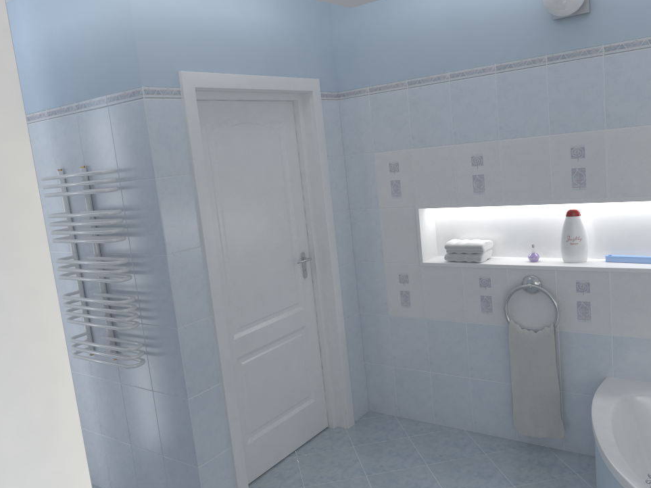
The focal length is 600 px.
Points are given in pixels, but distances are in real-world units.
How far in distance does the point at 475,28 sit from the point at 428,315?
160 centimetres

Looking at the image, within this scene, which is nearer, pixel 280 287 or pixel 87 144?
pixel 87 144

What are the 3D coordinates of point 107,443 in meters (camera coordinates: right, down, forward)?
(-1.17, 1.06, 3.19)

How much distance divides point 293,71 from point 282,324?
1.41 m

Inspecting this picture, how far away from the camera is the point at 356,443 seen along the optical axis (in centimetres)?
351

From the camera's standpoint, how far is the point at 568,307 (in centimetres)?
306

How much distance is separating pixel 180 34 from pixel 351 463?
2.36m

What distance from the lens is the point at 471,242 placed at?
334 cm

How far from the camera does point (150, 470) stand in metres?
2.99

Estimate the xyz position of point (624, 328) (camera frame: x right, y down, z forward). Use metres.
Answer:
(1.45, 0.41, 2.92)

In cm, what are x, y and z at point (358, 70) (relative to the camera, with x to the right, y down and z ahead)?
(19, -102, 352)

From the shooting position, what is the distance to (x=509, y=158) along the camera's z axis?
3.09 metres

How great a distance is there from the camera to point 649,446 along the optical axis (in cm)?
273

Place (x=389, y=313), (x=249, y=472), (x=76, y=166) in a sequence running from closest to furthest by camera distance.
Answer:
(x=76, y=166), (x=249, y=472), (x=389, y=313)

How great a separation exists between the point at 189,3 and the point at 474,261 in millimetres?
1984

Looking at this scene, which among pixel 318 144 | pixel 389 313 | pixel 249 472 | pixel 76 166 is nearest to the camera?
pixel 76 166

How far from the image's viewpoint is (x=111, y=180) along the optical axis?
260 cm

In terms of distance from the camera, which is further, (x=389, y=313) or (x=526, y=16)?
(x=389, y=313)

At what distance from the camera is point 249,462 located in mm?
3186

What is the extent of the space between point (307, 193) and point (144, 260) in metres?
1.14

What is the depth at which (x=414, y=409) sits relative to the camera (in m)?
3.72

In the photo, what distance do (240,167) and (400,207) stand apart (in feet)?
3.23
